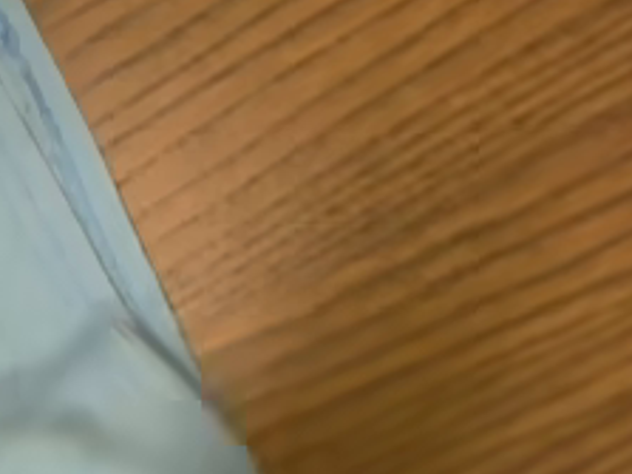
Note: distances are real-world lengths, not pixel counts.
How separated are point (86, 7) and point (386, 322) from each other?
131 millimetres

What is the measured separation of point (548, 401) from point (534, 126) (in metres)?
0.079

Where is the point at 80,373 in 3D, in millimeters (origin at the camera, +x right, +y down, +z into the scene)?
(-69, 40, 264)

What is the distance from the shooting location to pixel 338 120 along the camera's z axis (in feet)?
0.925

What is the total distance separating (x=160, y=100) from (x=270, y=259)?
58 mm

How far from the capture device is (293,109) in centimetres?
28.1

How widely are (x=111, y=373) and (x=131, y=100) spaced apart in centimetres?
8.2

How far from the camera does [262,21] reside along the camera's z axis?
0.283 meters

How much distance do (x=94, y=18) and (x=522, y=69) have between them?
0.127 metres

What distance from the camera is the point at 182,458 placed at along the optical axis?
0.265 metres

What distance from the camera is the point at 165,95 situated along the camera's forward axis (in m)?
0.277

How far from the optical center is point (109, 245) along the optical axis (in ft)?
0.885

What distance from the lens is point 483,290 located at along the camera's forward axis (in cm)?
28.2

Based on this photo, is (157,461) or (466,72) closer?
(157,461)

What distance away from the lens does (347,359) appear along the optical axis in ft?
0.901

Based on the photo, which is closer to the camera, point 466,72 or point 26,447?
point 26,447

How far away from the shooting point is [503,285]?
0.282 metres

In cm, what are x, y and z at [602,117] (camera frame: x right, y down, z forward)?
(7.9, -3.4, 29.1)

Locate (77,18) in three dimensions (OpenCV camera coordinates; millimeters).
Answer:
(-73, -67, 276)

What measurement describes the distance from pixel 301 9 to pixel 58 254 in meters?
0.103
